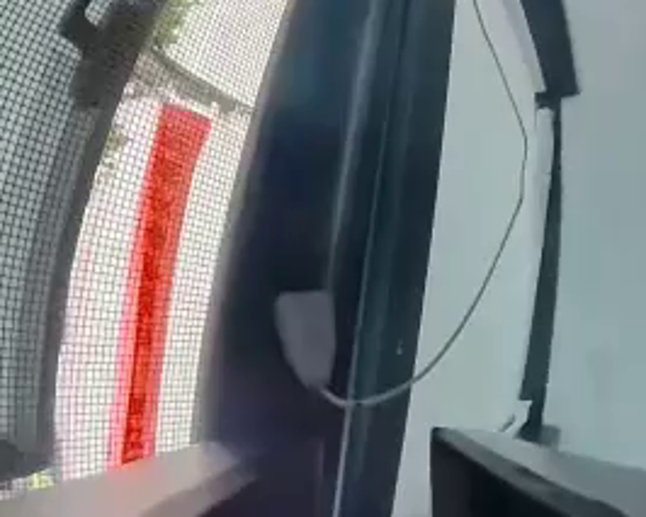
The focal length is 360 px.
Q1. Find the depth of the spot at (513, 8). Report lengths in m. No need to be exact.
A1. 0.59 m

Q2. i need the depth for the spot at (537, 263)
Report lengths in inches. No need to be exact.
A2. 30 in

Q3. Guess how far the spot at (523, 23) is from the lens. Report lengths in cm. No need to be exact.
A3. 63 cm

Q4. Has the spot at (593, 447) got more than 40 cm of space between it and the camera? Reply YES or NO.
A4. YES

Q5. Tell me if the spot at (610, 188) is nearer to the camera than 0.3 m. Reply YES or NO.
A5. NO

